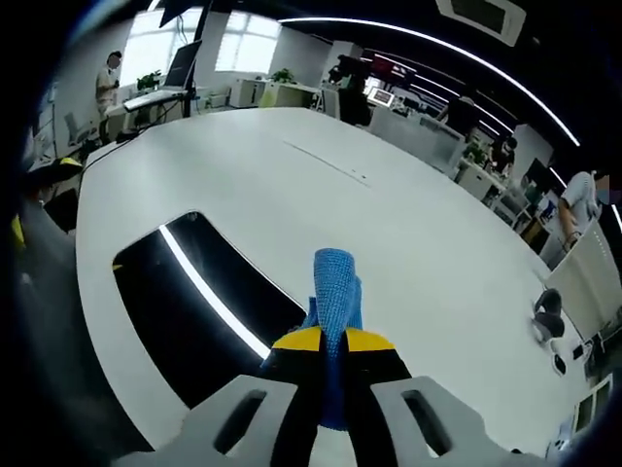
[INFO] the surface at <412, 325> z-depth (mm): 221
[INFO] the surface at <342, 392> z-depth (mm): 74
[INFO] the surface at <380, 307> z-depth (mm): 231
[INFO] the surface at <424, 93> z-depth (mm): 4143
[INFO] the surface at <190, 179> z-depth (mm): 314
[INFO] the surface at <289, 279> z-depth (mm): 228
